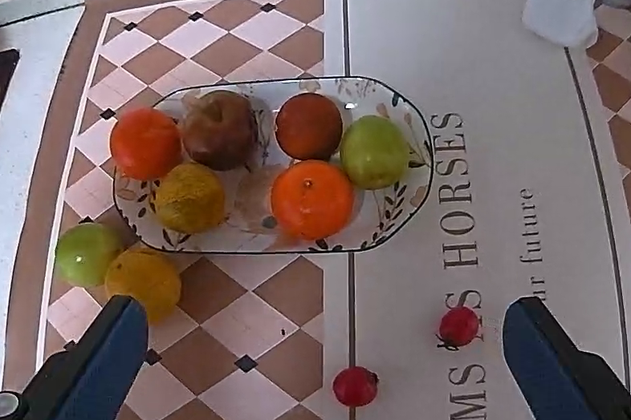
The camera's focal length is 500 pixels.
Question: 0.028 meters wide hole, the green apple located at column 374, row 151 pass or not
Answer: No

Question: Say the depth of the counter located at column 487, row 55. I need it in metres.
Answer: 0.466

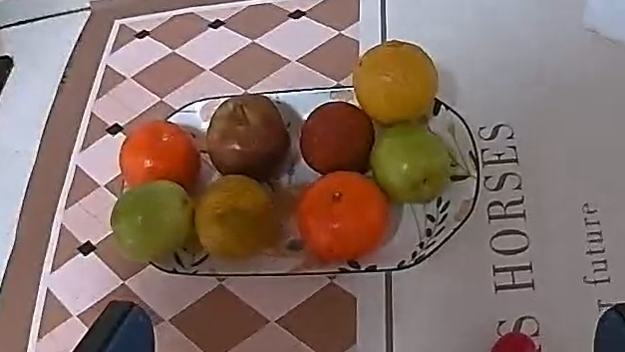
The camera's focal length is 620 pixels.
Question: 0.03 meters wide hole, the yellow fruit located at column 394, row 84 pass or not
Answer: No

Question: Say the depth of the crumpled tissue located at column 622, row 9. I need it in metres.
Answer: 0.533

